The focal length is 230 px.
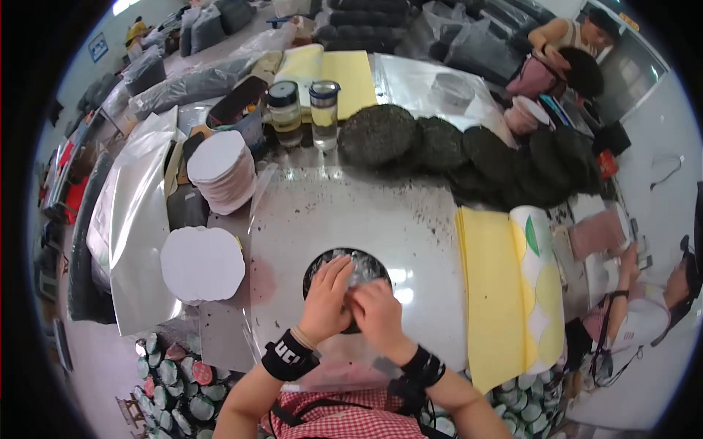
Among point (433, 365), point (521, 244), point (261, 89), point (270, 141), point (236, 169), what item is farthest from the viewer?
point (270, 141)

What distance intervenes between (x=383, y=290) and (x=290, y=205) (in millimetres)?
304

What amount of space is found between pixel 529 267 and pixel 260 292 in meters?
0.683

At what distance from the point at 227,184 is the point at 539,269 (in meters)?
0.816

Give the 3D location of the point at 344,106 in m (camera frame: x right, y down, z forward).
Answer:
(-0.080, -0.378, 0.593)

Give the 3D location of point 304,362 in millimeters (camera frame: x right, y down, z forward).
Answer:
(-119, 229, 338)

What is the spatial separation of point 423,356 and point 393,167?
0.411m

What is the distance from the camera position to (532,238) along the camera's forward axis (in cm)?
52.1

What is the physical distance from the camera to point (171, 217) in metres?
0.438

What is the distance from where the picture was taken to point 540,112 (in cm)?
64.8

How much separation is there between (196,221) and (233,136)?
25.4cm

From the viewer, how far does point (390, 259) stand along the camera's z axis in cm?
50.5

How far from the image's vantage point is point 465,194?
1.910 feet

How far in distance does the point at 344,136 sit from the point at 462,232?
389mm

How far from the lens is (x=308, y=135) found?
0.581m

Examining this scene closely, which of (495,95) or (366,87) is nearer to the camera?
(366,87)

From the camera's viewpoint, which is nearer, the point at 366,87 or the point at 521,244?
the point at 521,244

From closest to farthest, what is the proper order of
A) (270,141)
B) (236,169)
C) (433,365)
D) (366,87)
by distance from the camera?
(433,365)
(236,169)
(270,141)
(366,87)

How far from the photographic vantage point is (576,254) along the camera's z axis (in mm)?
556

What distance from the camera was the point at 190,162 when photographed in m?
0.367

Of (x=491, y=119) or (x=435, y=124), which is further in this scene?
(x=491, y=119)

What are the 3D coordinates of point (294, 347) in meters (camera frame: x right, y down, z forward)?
(-0.131, 0.196, 0.332)

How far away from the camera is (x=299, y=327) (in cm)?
34.3
